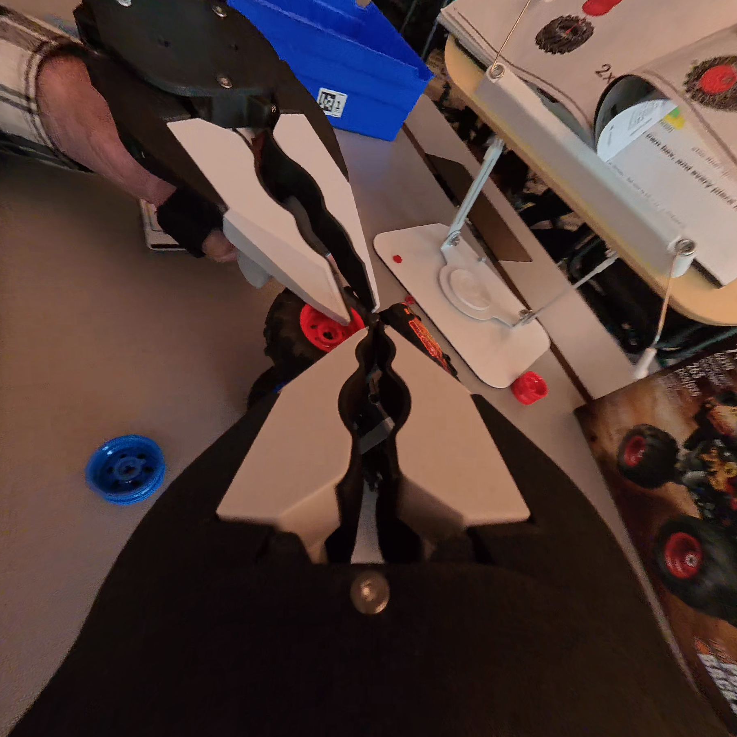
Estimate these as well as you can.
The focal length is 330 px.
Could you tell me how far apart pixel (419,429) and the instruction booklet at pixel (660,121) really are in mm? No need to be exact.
Around 322 mm.

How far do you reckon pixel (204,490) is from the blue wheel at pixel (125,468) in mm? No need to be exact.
Around 142 mm.

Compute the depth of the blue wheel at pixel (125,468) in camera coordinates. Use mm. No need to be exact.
Around 173 mm.

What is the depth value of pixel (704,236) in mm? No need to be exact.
Around 223 mm.

